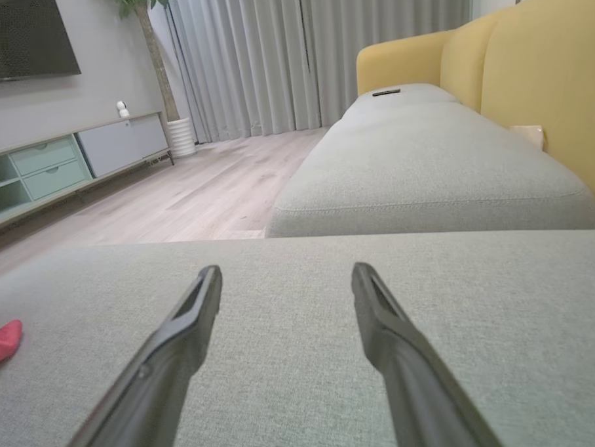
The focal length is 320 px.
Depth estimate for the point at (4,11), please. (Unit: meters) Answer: ~1.97 meters
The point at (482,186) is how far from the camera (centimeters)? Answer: ~54 centimeters
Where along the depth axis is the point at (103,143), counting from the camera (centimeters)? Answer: ~234 centimeters
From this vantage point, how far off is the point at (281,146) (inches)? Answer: ~120 inches
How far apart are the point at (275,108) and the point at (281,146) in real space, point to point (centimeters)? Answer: ~97 centimeters
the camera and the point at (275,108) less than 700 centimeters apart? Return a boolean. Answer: true
